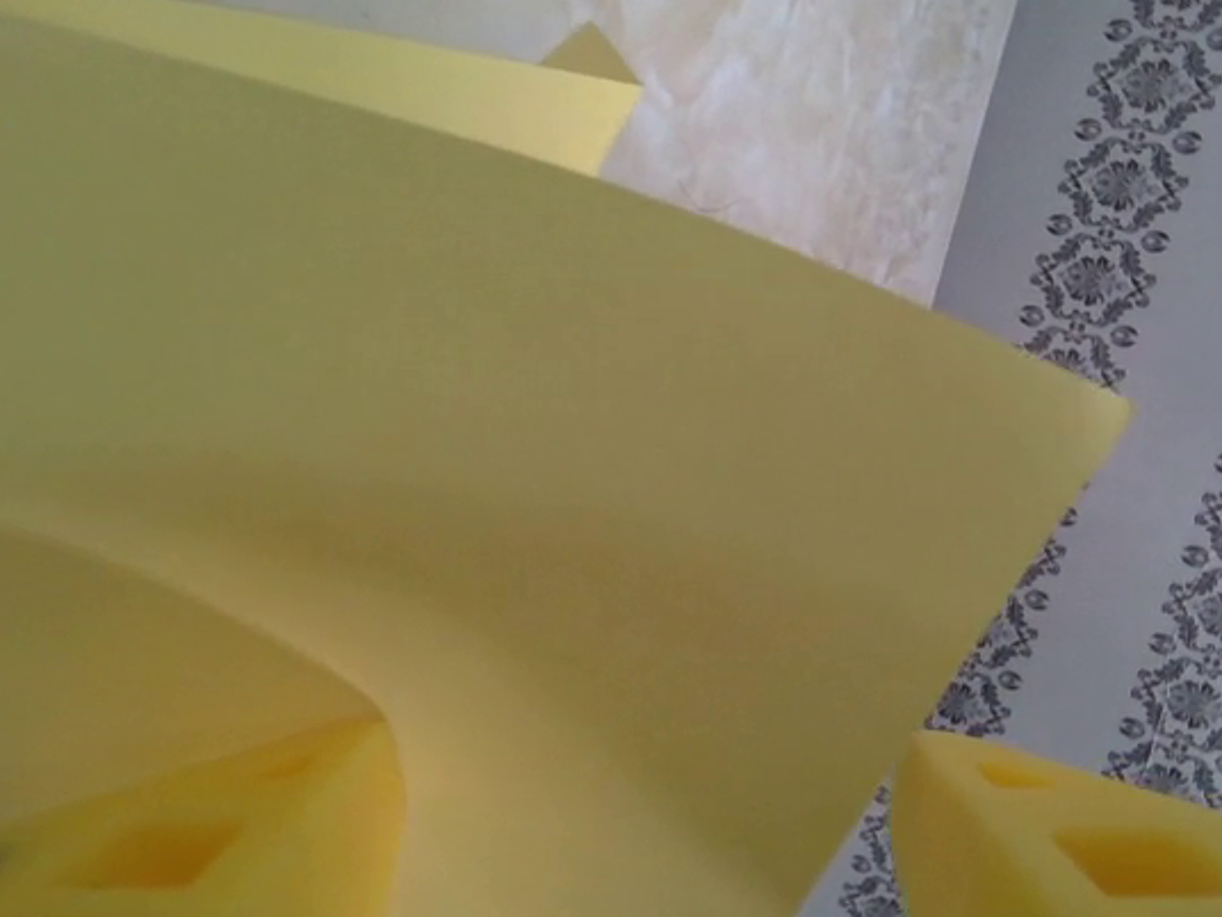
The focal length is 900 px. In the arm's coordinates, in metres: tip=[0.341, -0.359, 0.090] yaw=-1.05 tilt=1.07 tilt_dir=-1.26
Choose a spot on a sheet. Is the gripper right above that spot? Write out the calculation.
Sheet: at (498, 391)
Spot straight below the gripper: (647, 768)
Offset right in the picture ≈ 0.000 m
Offset up in the picture ≈ 0.043 m
Picture right, in the arm's axes = (cos(yaw), sin(yaw)) = (cos(-1.05), sin(-1.05)) = (0.498, -0.867)
Picture up, in the arm's axes = (-sin(yaw), cos(yaw)) = (0.867, 0.498)
Move = offset right * picture right + offset up * picture up = 0.000 * (0.498, -0.867) + 0.043 * (0.867, 0.498) = (0.037, 0.021) m
Goal = tip + move = (0.341, -0.359) + (0.037, 0.021) = (0.378, -0.338) m
Length of the move = sqrt(0.037^2 + 0.021^2) = 0.043 m
Lined up (within 0.02 m)? 0.043 >= 0.02, so no
